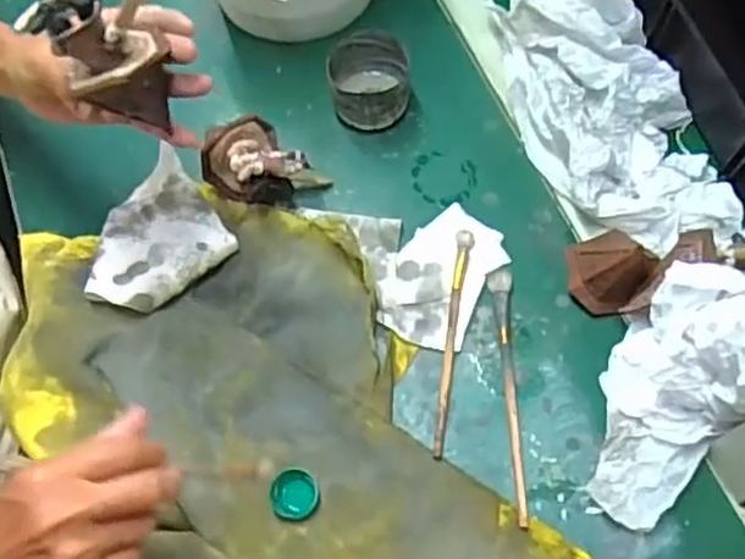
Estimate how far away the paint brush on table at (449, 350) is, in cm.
56.7
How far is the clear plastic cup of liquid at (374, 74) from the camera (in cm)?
63.5
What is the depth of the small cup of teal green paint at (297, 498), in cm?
52.9
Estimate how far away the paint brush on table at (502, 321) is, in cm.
55.1
